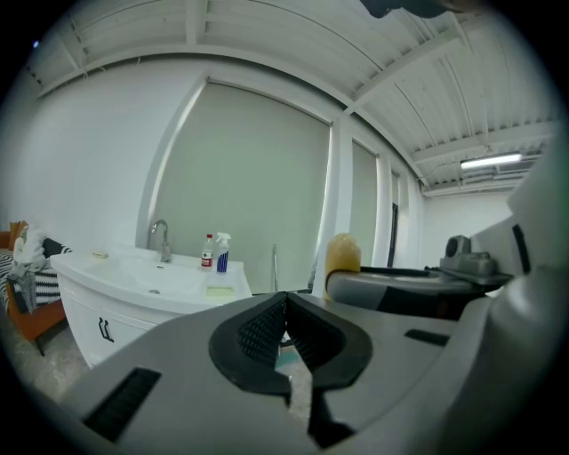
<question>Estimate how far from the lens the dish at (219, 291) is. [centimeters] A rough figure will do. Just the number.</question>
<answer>54</answer>
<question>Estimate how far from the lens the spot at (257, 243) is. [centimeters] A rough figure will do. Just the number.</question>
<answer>114</answer>
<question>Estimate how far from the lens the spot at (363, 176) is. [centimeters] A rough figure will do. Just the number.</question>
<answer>170</answer>
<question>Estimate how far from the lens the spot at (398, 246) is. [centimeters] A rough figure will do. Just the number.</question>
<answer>211</answer>
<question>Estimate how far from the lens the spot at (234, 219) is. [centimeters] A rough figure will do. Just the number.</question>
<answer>106</answer>
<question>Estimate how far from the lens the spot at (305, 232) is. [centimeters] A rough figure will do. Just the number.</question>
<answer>134</answer>
